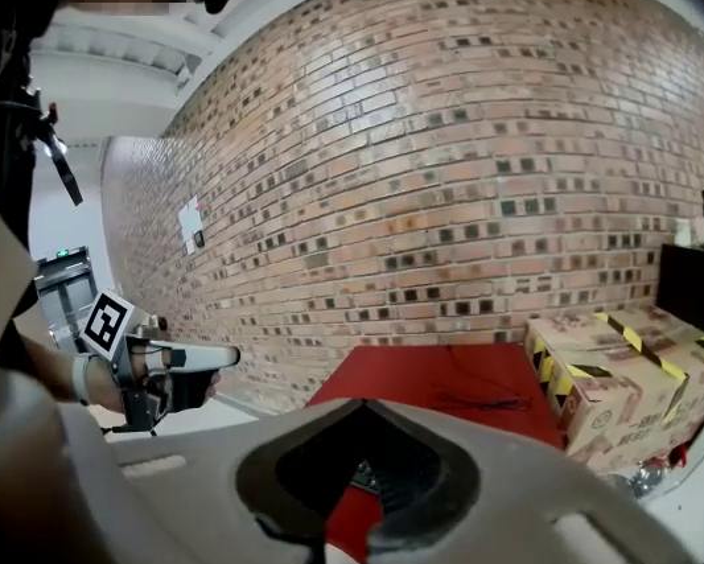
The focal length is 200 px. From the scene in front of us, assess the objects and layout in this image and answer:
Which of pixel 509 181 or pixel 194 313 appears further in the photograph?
pixel 194 313

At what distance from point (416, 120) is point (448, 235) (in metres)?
0.38

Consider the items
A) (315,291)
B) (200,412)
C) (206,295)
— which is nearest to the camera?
(315,291)

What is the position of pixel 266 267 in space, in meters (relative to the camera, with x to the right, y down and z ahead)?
(-0.398, -0.071, 0.899)

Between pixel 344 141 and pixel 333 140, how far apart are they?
4.3 centimetres

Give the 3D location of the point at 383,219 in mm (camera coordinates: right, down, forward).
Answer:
(101, -204, 637)

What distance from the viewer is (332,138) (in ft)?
2.08

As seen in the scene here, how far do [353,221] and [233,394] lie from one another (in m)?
1.80

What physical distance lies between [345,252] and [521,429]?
705 mm

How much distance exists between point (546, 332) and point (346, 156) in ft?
2.72

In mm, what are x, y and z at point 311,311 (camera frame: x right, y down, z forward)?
(-178, 124, 852)

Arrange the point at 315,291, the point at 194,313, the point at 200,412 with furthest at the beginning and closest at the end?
the point at 200,412 > the point at 194,313 > the point at 315,291

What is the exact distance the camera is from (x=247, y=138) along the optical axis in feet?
2.54

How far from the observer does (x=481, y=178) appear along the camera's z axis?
19.25 inches

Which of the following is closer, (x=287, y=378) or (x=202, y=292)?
(x=287, y=378)

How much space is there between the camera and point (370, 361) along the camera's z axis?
2.153 ft

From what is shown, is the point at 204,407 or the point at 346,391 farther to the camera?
the point at 204,407

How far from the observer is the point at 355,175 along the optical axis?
0.64 metres

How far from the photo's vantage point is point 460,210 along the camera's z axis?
0.54 metres

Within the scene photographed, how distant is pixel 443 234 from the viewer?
57.3 centimetres

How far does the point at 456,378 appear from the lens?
458 mm

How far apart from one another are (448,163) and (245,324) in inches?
48.34

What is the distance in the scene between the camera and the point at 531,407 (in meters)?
0.28
